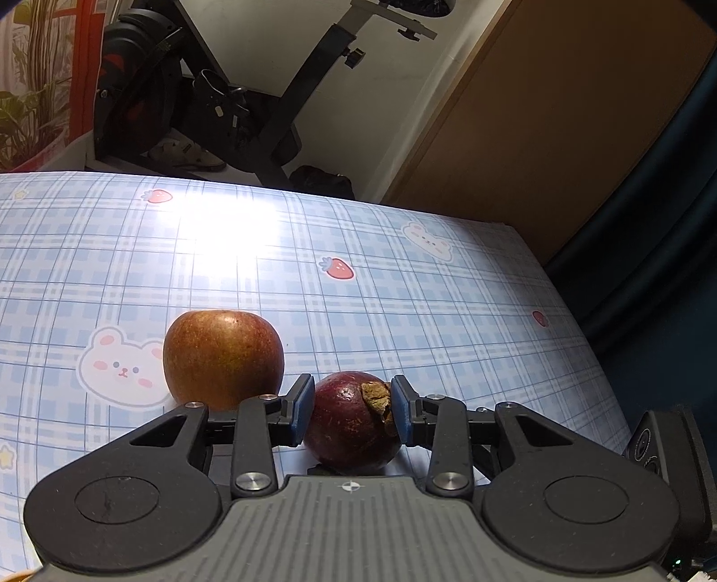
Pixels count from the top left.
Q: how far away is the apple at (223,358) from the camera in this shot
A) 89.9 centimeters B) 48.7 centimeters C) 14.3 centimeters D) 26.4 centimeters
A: C)
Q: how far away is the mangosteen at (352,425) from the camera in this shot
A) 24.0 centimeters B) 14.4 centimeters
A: B)
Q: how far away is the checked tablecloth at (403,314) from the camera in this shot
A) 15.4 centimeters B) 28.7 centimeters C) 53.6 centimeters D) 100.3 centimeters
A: B)
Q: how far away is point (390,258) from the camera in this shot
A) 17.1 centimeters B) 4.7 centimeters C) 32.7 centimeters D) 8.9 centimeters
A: C)
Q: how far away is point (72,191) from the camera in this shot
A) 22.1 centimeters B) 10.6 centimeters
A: A)
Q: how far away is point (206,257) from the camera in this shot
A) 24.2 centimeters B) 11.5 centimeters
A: A)
